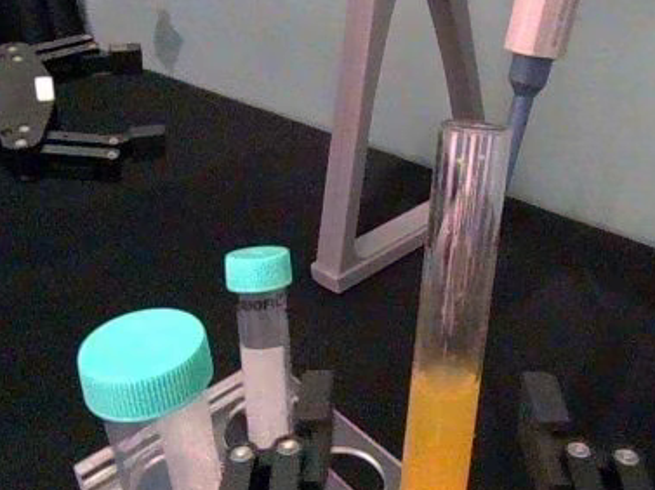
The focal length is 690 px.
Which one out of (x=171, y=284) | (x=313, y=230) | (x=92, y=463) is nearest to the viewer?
(x=92, y=463)

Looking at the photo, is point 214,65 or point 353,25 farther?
point 214,65

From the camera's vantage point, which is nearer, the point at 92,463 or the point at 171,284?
the point at 92,463

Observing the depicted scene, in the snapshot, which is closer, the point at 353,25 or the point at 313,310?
the point at 353,25

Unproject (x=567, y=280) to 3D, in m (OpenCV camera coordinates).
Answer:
(0.147, 0.022, 0.412)

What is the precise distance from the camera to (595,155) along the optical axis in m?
0.44

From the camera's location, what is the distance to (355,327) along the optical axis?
0.39 metres

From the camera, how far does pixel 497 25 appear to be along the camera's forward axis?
1.512ft

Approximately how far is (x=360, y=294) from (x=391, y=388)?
0.08 m

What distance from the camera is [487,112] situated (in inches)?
19.47

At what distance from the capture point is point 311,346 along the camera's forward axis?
381 mm

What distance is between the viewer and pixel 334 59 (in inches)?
23.97

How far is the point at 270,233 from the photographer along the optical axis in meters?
0.49

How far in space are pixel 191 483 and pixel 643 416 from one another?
0.708 feet

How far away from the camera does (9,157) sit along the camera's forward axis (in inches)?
13.57

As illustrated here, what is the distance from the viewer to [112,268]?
0.47 meters

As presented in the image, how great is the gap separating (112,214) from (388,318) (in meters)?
0.25

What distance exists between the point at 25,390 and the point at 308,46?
0.39 meters

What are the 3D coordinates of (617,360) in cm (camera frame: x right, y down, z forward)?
(15.1, 6.0, 34.8)

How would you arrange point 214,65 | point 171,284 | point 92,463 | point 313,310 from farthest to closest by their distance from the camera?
1. point 214,65
2. point 171,284
3. point 313,310
4. point 92,463

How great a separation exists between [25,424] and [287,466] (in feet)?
0.83

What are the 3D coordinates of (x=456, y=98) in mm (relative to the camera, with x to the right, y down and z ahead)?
(87, -100, 453)

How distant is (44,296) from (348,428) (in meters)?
0.28
